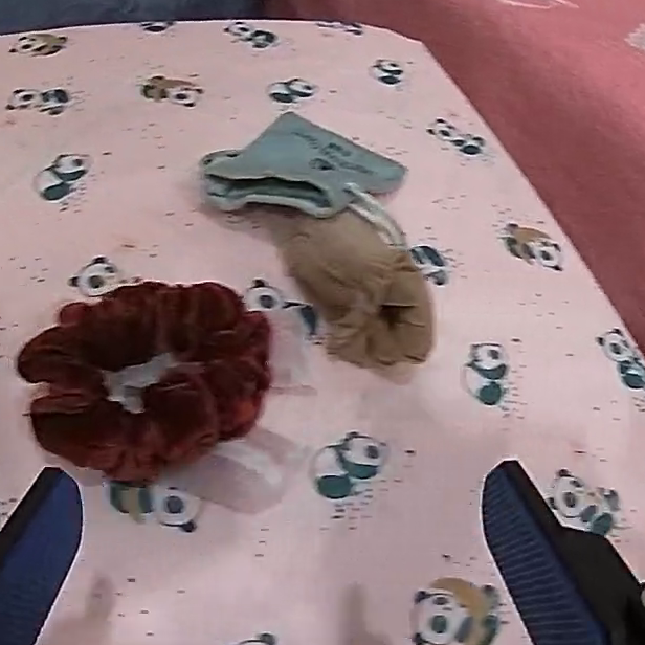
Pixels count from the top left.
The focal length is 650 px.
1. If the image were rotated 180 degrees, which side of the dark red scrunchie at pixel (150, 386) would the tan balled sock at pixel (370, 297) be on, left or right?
left
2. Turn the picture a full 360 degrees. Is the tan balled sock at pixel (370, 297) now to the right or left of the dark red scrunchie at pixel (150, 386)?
right
